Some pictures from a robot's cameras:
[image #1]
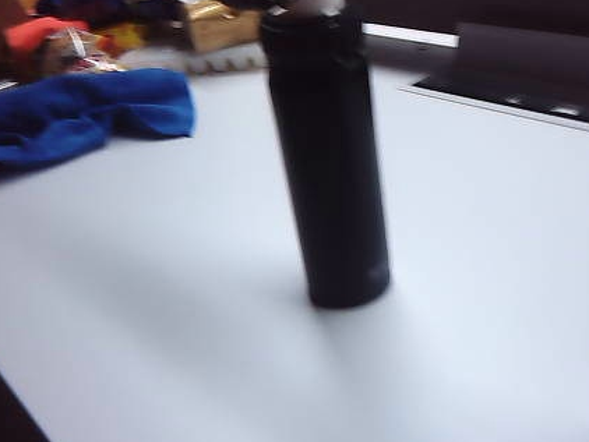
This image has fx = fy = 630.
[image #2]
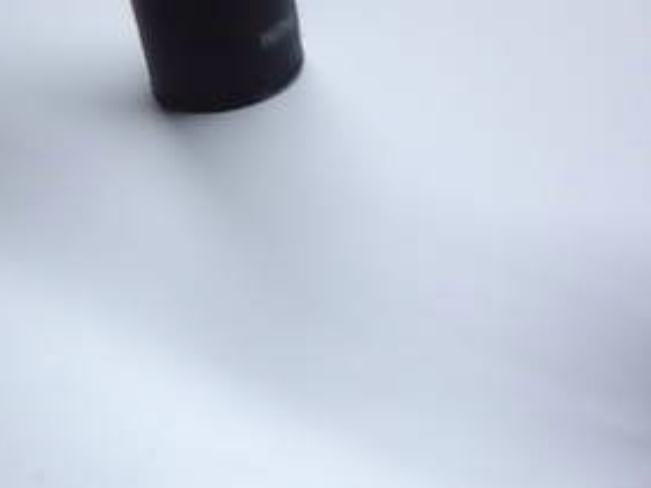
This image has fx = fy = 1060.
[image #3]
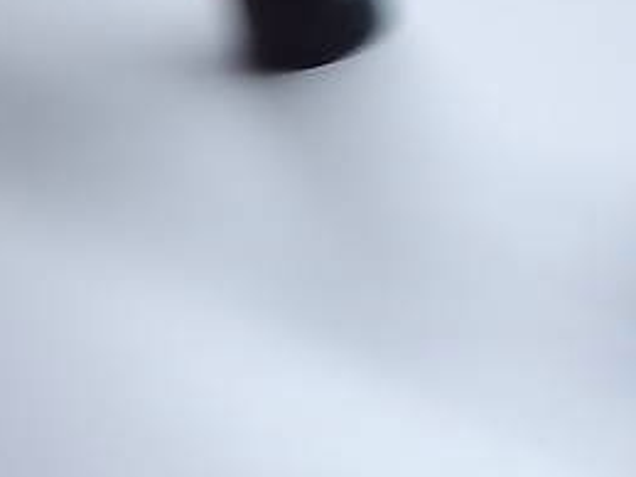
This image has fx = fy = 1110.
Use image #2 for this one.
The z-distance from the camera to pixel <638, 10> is 17.0 inches.
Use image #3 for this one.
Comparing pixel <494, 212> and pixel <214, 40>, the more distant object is pixel <214, 40>.
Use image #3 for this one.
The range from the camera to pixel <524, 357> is 11.3 inches.
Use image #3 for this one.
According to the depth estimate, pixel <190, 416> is 11.9 inches from the camera.
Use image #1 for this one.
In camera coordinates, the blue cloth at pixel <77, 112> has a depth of 33.6 inches.
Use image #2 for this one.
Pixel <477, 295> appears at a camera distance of 12.1 inches.
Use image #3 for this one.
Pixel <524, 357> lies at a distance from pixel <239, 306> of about 3.5 inches.
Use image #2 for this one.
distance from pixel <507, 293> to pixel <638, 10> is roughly 7.0 inches
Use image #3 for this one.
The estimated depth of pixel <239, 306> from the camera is 13.1 inches.
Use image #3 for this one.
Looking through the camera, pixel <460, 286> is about 12.4 inches away.
